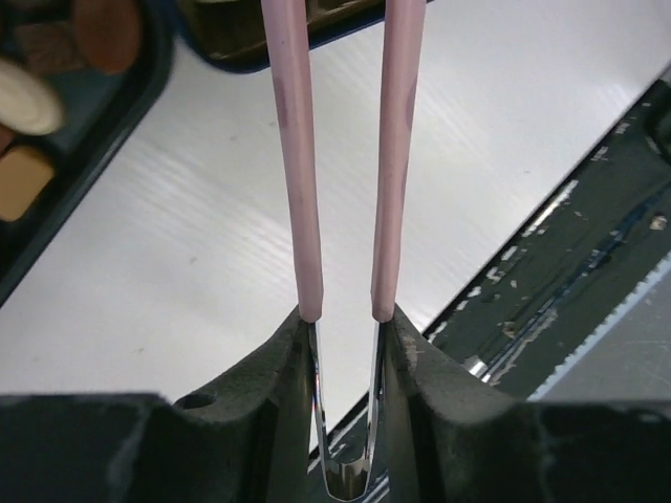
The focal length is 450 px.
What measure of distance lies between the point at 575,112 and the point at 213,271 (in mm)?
231

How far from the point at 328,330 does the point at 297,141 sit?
0.667 ft

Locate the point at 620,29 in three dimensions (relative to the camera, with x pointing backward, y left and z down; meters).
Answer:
(-0.249, -0.162, -0.126)

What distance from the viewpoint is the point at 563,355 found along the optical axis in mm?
342

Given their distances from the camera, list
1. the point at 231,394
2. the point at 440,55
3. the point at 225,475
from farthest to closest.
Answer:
the point at 440,55 > the point at 231,394 > the point at 225,475

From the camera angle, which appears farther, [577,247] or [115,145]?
[577,247]

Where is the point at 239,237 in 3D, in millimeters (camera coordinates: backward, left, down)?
(-250, 52, -8)

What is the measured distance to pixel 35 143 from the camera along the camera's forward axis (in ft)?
0.681

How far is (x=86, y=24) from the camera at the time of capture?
18.2 centimetres

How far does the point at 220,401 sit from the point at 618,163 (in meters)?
0.302

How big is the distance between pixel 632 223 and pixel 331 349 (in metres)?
0.225

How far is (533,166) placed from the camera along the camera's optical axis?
0.272m

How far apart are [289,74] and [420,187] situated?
7.14 inches

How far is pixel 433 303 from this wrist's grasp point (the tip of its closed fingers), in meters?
0.161

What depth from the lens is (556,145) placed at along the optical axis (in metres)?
0.270

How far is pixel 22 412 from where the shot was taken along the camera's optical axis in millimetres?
34

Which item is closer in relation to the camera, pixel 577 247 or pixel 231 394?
pixel 231 394

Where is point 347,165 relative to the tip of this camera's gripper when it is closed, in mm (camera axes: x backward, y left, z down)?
(-97, -2, -66)

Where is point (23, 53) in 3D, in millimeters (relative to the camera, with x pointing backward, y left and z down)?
(-188, 127, -80)

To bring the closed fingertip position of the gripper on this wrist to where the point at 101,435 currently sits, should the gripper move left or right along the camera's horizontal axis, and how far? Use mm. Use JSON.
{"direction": "left", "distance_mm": 21}

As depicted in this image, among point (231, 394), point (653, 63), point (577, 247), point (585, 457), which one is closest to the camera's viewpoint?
point (585, 457)

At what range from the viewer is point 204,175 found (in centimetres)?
23.2

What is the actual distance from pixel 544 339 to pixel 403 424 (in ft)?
0.956

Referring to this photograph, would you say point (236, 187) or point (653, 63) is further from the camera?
point (653, 63)

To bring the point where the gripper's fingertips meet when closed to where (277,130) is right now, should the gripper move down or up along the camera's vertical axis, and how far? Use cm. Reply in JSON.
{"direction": "up", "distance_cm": 8.0}

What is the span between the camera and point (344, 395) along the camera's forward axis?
314mm

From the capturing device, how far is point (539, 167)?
27.3 centimetres
